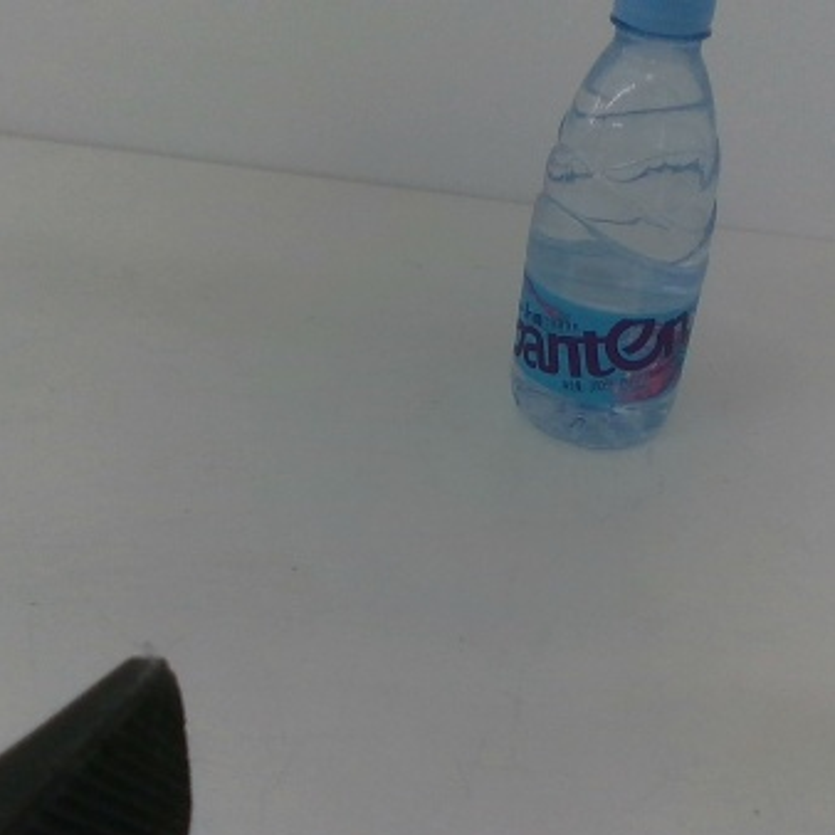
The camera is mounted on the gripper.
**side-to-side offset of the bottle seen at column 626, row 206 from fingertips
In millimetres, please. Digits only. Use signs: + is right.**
+47

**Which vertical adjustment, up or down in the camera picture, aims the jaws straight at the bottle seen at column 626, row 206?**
up

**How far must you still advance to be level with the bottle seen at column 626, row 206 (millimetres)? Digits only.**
288

